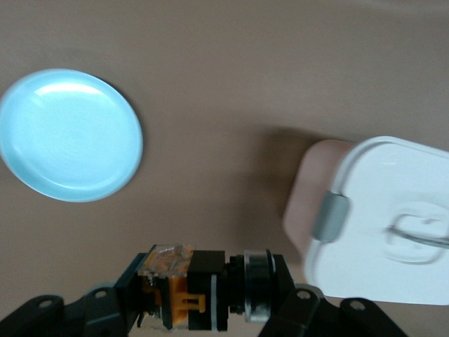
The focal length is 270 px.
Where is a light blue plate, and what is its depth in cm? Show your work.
Location: (71, 133)
Opposite edges: (71, 70), (71, 201)
Span in pixels = 201 − 70 = 131 px
Actual span ≈ 18.6 cm
Distance from the camera = focal length × actual span ÷ span in pixels = 270 × 18.6 ÷ 131 = 38.3 cm
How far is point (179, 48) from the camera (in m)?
0.397
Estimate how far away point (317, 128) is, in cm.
48.2
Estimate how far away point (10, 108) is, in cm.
35.7
